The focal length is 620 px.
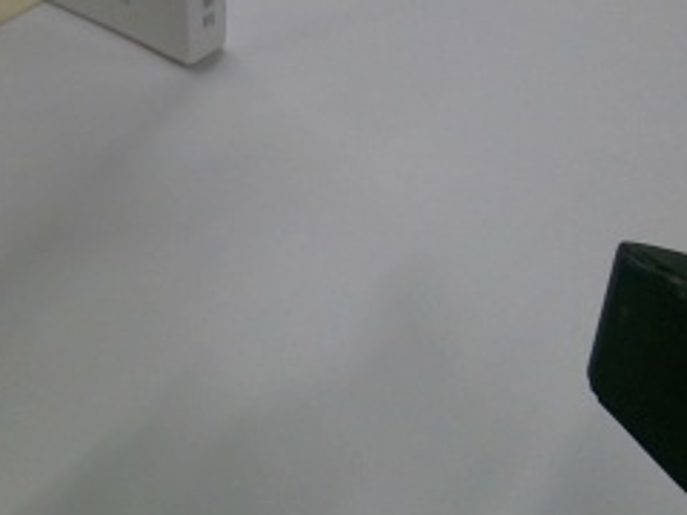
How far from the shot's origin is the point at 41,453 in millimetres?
121

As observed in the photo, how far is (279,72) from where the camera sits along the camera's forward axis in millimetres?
195

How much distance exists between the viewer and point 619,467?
14.3 cm

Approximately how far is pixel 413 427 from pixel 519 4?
164mm

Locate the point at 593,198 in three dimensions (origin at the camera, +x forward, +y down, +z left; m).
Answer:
(0.186, -0.016, -0.068)

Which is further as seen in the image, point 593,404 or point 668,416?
point 593,404

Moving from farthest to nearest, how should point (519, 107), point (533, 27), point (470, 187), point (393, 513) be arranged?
1. point (533, 27)
2. point (519, 107)
3. point (470, 187)
4. point (393, 513)

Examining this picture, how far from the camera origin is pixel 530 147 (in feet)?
0.635

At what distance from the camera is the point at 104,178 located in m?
0.162

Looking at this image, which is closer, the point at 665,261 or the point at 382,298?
the point at 665,261

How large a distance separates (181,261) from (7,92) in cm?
8.1

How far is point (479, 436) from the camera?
14.1 cm

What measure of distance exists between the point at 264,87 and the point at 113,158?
0.172 feet

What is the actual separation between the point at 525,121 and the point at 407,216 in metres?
0.055

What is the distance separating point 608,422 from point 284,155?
0.341ft

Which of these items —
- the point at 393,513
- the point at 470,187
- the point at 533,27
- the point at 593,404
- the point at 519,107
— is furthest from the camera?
the point at 533,27

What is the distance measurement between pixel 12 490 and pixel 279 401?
0.058 metres

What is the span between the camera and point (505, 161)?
18.8cm

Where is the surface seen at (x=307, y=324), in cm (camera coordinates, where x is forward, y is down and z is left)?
(14.8, 1.6, 0.9)

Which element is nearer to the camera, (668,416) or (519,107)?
(668,416)

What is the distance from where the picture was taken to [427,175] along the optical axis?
18.0 cm

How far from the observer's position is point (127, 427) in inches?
5.01

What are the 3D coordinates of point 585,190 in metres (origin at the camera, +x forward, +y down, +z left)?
(0.187, -0.019, -0.066)
